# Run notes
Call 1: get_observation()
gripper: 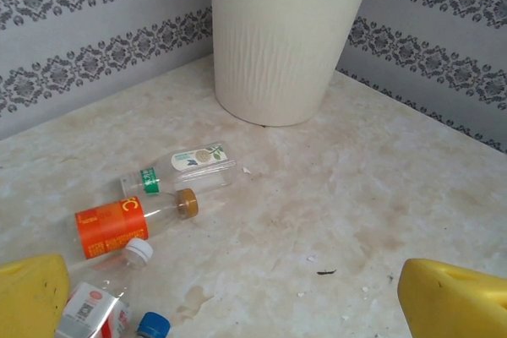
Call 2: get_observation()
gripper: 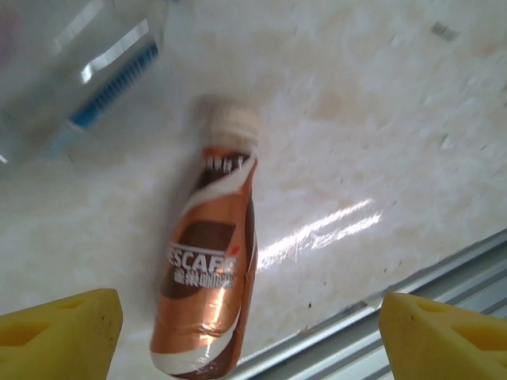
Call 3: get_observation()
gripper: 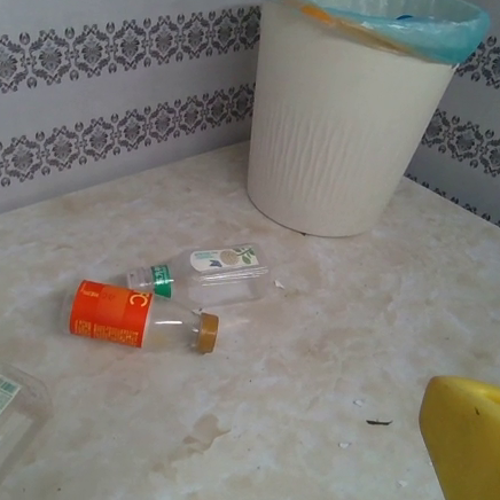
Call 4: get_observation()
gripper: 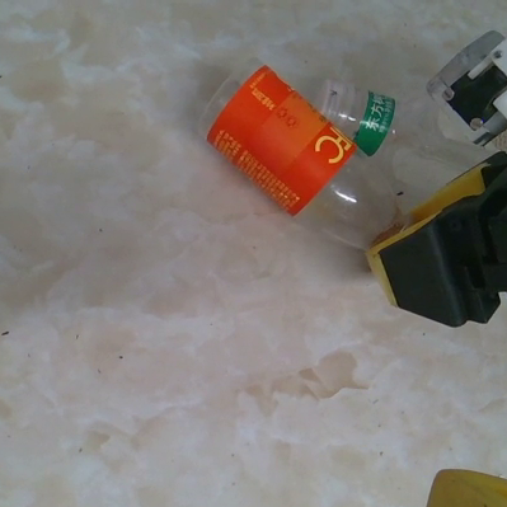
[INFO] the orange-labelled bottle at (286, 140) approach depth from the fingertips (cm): 23.5
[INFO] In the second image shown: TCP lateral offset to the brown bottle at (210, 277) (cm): left 2.3
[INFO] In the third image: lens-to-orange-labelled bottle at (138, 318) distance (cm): 44.7
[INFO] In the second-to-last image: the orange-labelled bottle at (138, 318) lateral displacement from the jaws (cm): left 5.7
